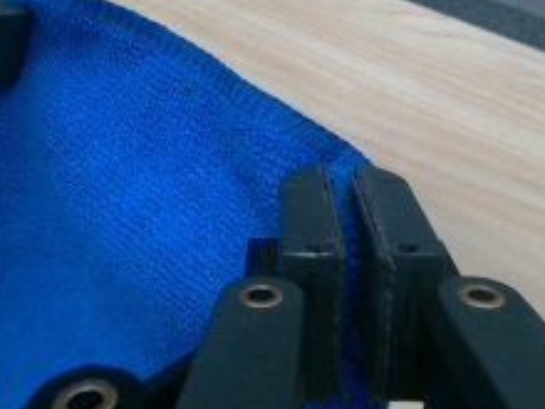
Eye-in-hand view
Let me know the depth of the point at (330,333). 3.0 inches.
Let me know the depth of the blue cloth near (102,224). 5.4 inches.
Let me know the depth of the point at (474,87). 11.8 inches.
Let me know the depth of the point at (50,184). 5.6 inches.
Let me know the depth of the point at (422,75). 12.1 inches.
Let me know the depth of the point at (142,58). 5.3 inches.
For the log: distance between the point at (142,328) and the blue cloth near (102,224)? 1.3 inches.
